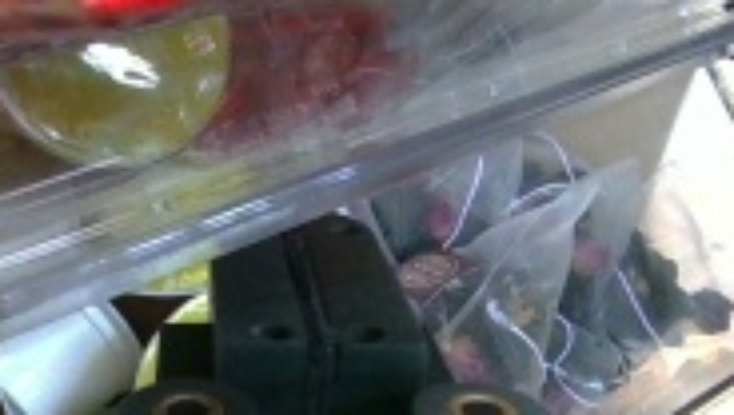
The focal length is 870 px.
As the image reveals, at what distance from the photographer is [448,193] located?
24.2cm

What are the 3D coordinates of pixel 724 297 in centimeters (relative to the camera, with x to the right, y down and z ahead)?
(10.0, 2.7, 26.5)

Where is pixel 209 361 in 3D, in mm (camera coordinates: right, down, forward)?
(-18, 17, 94)

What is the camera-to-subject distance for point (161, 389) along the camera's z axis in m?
0.08

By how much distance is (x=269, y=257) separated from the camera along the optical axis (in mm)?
104

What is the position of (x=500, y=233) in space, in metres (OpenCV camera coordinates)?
(0.035, 0.008, 0.243)

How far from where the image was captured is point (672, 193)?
27.4 centimetres

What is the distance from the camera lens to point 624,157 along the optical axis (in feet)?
0.90

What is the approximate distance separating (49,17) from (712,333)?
25.2 centimetres

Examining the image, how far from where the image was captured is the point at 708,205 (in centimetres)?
27.1

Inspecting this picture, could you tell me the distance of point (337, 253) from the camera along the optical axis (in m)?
0.11

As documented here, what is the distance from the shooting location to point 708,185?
0.888 ft

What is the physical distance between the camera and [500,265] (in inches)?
9.24
